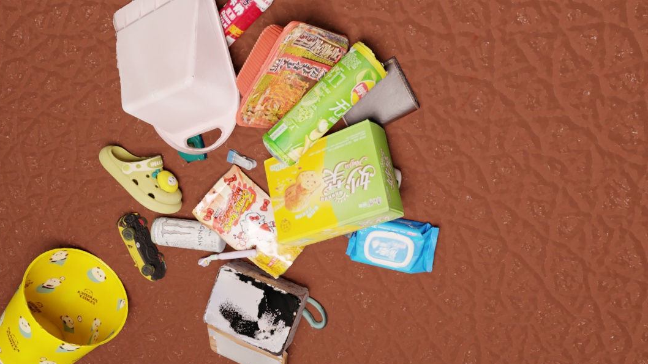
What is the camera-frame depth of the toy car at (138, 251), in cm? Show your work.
Edge pixels: (126, 214), (158, 280)
Actual size across the view ≈ 15.3 cm
Apparent size = √((158 - 126)² + (280 - 214)²) = 73 px
Focal length ≈ 560 px
Distance = focal length · actual size / apparent size = 560 · 15.3 / 73 = 117.4 cm
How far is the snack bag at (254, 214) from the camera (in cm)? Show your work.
Edge pixels: (210, 188), (294, 260)
Actual size across the view ≈ 21.1 cm
Apparent size = √((294 - 210)² + (260 - 188)²) = 111 px
Distance = focal length · actual size / apparent size = 560 · 21.1 / 111 = 106.5 cm
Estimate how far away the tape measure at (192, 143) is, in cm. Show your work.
Edge pixels: (178, 153), (205, 145)
Actual size across the view ≈ 5.3 cm
Apparent size = √((205 - 178)² + (153 - 145)²) = 28 px
Distance = focal length · actual size / apparent size = 560 · 5.3 / 28 = 106.0 cm
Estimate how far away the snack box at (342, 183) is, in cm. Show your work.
Edge pixels: (271, 202), (393, 165)
Actual size across the view ≈ 21.5 cm
Apparent size = √((393 - 271)² + (202 - 165)²) = 127 px
Distance = focal length · actual size / apparent size = 560 · 21.5 / 127 = 94.8 cm
